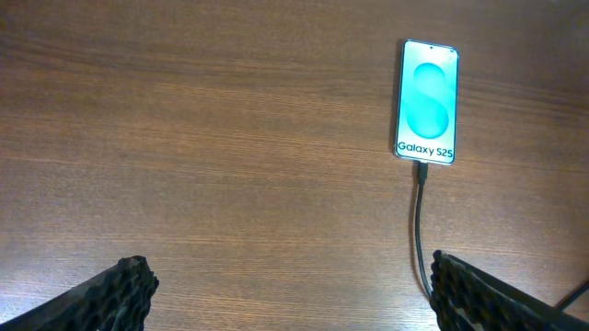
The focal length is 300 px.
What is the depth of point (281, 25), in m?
0.347
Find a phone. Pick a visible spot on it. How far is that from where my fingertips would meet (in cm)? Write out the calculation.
Where the fingertips would meet: pixel (292, 271), depth ≈ 9.5 cm
Phone: pixel (428, 86), depth ≈ 34.8 cm
Forward = object depth − fingertip depth = 34.8 − 9.5 = 25.3 cm
Right of the fingertips ≈ 15.7 cm
Down from the fingertips ≈ -12.6 cm
Straight-line distance = √(forward² + right² + down²) = √(25.3² + 15.7² + (-12.6)²) = 32.3 cm
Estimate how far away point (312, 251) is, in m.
0.307
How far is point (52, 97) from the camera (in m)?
0.304
